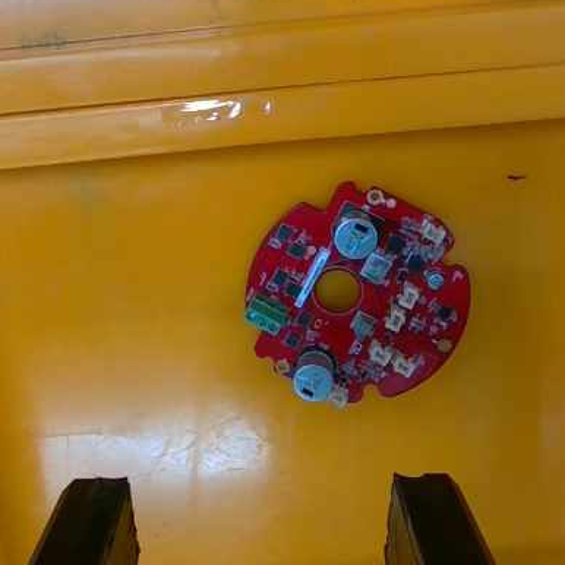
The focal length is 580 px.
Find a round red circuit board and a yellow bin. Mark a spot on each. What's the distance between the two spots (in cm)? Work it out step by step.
Round red circuit board: pixel (407, 313), depth ≈ 23.6 cm
Yellow bin: pixel (480, 30), depth ≈ 15.7 cm
Difference across the image ≈ 9.0 cm
Depth difference = 23.6 - 15.7 = 7.9 cm
Straight-line distance = √(difference across the image² + depth difference²) = √(9.0² + 7.9²) = 12.0 cm
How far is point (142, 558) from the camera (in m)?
0.29
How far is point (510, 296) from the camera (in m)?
0.25
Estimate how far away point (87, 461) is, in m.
0.28
